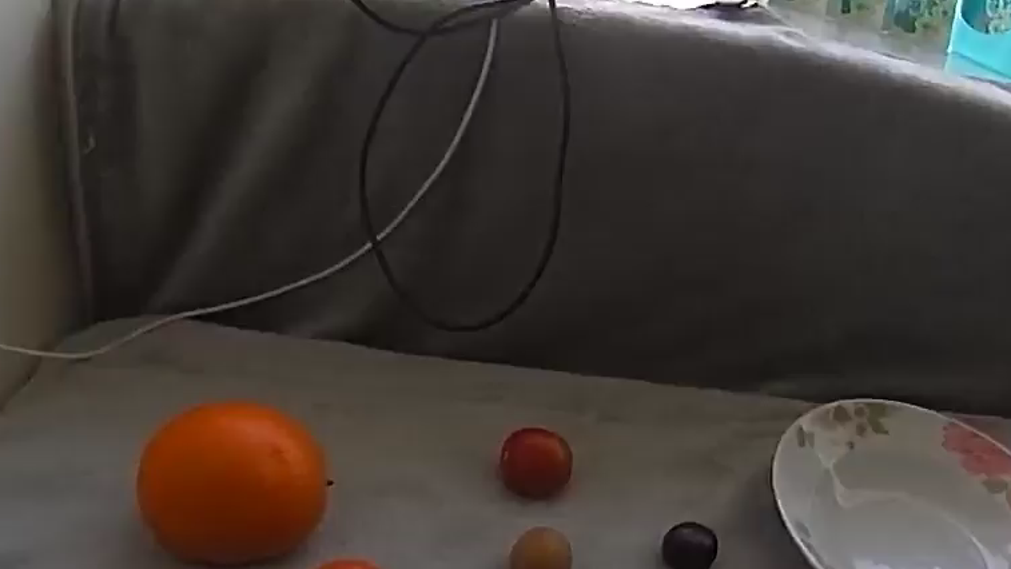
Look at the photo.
Would the large orange at [229, 485] be on the left or right hand side of a person facing the camera head-on?
right
Counting pixel columns from the left edge, does the large orange at [229, 485] come before the middle column?
yes
